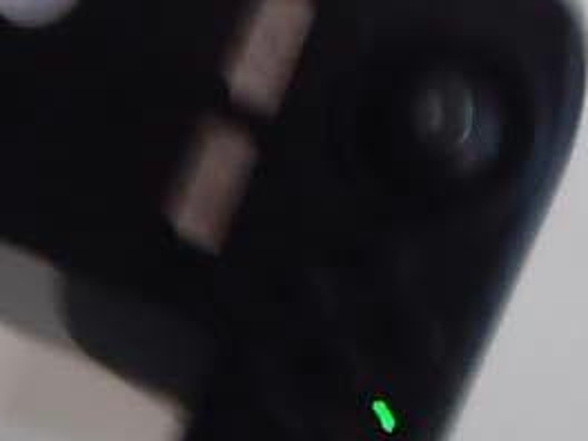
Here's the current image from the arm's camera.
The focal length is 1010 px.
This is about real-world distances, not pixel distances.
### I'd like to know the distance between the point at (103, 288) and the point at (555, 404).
Approx. 3.4 inches

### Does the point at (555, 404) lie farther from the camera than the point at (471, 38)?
Yes

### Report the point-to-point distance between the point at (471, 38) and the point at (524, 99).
Approx. 0.5 inches

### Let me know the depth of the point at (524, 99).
Approx. 5.9 inches

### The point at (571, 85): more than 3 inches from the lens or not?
Yes

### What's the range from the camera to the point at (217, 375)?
Approx. 6.3 inches

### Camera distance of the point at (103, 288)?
Approx. 6.6 inches

